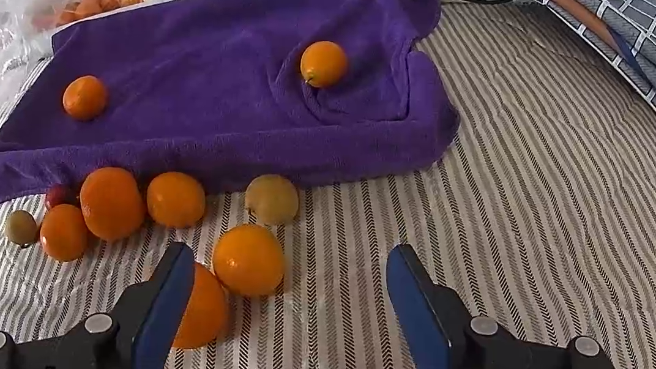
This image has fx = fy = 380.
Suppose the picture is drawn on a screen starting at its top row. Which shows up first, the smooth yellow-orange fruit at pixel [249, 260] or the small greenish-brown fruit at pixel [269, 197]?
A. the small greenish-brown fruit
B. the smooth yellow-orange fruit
A. the small greenish-brown fruit
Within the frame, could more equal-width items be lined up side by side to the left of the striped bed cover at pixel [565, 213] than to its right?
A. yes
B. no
A. yes
